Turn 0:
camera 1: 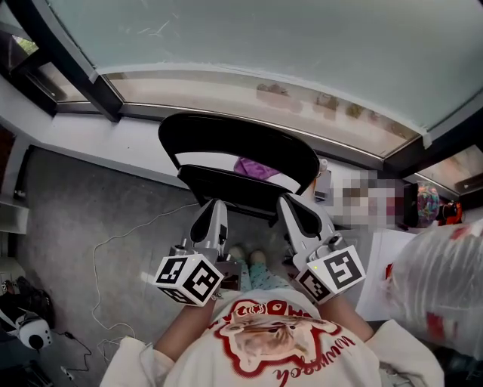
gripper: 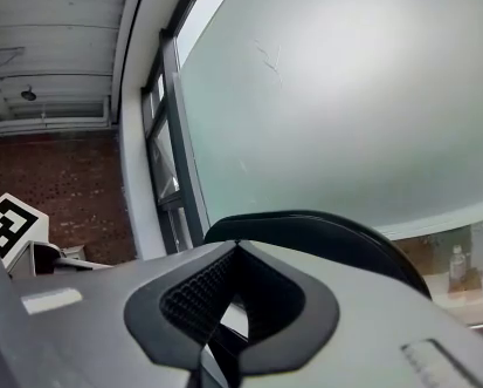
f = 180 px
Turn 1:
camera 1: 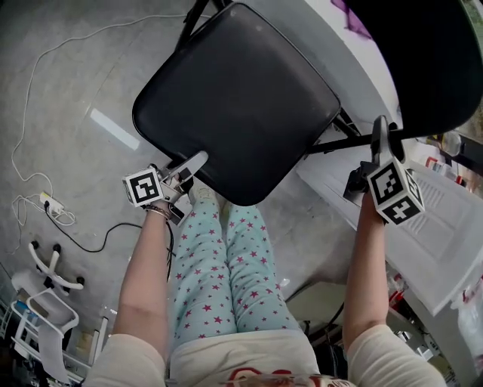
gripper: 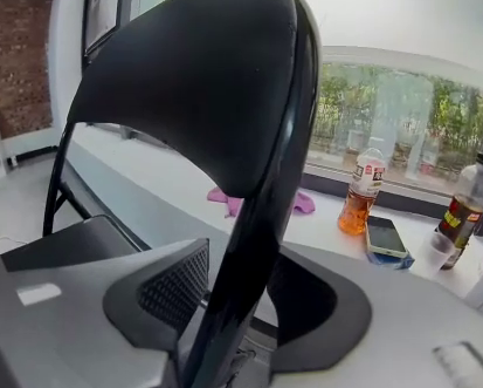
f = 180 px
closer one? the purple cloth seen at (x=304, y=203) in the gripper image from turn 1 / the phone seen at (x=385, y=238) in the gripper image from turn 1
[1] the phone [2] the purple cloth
[1] the phone
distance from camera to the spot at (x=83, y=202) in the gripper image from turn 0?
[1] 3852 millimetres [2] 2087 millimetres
[2] 2087 millimetres
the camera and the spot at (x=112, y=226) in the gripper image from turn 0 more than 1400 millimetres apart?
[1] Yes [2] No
[1] Yes
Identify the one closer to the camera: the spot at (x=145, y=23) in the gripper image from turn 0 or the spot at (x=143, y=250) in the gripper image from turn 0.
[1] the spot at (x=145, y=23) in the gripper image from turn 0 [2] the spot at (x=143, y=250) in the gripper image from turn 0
[1] the spot at (x=145, y=23) in the gripper image from turn 0
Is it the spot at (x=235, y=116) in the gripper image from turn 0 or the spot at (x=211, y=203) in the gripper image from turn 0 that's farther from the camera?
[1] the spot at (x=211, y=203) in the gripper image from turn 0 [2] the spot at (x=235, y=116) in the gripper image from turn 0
[1] the spot at (x=211, y=203) in the gripper image from turn 0
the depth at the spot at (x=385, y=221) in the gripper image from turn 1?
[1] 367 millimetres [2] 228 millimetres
[1] 367 millimetres
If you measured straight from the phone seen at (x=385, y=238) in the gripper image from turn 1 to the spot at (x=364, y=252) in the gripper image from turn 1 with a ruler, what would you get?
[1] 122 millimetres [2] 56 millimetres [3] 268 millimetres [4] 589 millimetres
[2] 56 millimetres
